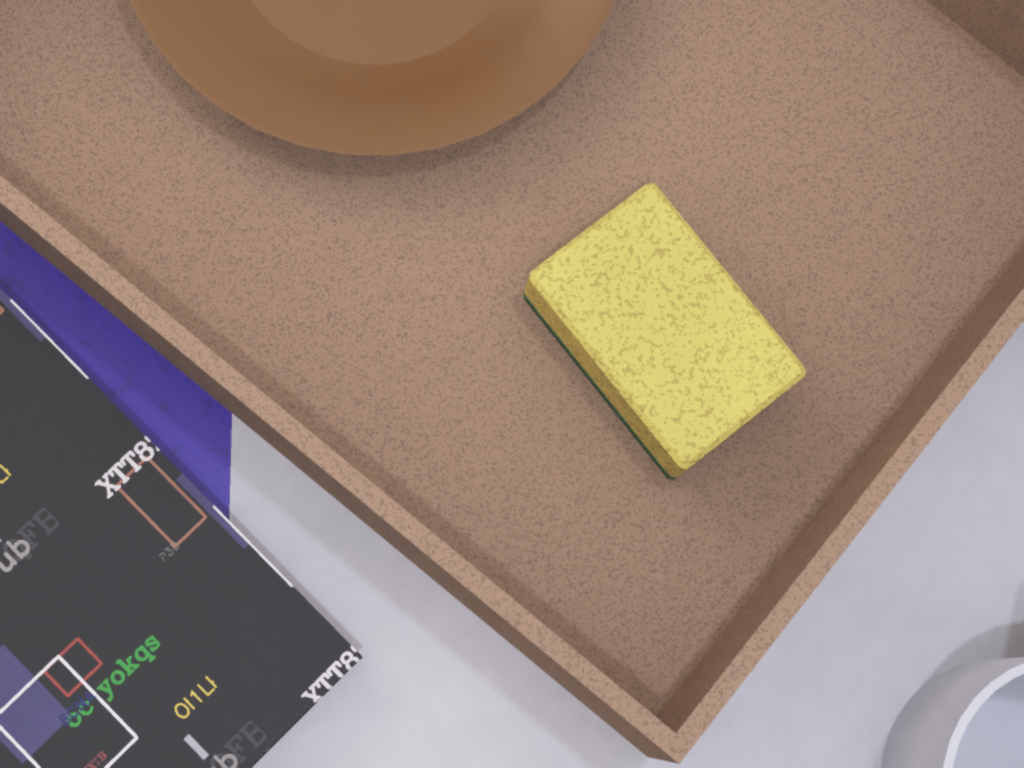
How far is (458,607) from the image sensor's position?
659 millimetres

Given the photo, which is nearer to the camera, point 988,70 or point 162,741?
point 162,741

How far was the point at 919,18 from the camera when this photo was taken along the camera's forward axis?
0.71 meters

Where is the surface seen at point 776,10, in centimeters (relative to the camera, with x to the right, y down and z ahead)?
(10.2, -14.4, 70.3)

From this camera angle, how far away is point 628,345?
0.64 m

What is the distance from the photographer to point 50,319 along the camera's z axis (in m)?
0.67

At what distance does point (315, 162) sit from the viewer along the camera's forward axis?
68.1 cm

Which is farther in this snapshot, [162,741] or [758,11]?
[758,11]

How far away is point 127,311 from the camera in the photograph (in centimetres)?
60.9

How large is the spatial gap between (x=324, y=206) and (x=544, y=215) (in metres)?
0.08

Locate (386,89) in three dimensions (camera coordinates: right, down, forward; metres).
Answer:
(-0.047, -0.109, 0.679)

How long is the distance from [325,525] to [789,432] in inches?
6.84

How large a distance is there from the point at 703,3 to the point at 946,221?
0.409ft

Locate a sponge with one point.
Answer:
[661,330]

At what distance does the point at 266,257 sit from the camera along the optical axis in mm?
674

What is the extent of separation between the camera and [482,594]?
23.06 inches

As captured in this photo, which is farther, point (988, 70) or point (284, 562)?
point (988, 70)

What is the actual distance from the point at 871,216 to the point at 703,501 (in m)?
0.13
